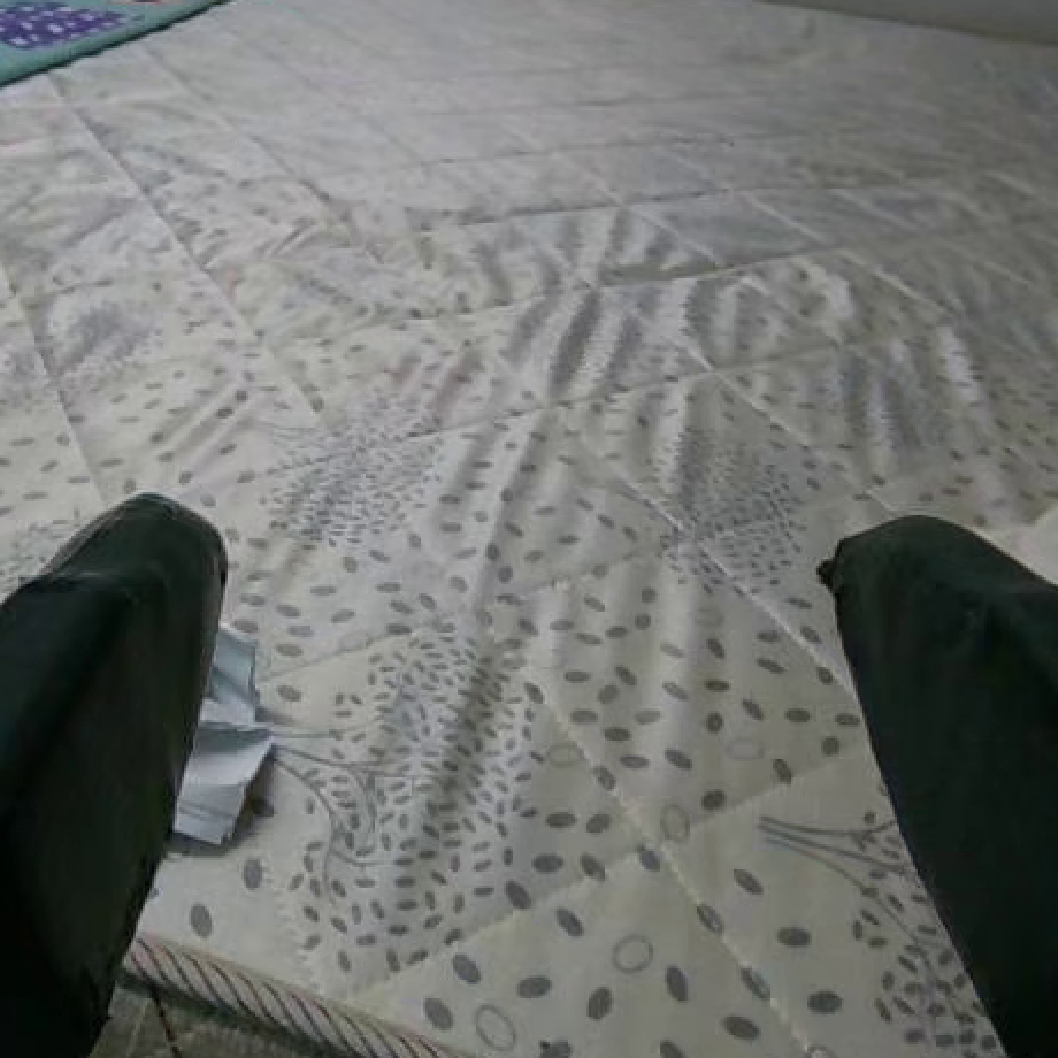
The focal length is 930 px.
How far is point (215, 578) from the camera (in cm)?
9.9
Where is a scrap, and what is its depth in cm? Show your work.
Position in the image: (217, 748)
Edges: (209, 843), (254, 651)
Apparent size = sqrt((254 - 209)**2 + (843 - 651)**2) = 197 px
Real size ~ 5.8 cm
Distance from the camera = focal length * real size / apparent size = 930 * 5.8 / 197 = 27.4 cm
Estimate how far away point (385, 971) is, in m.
0.238
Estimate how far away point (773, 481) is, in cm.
41.4
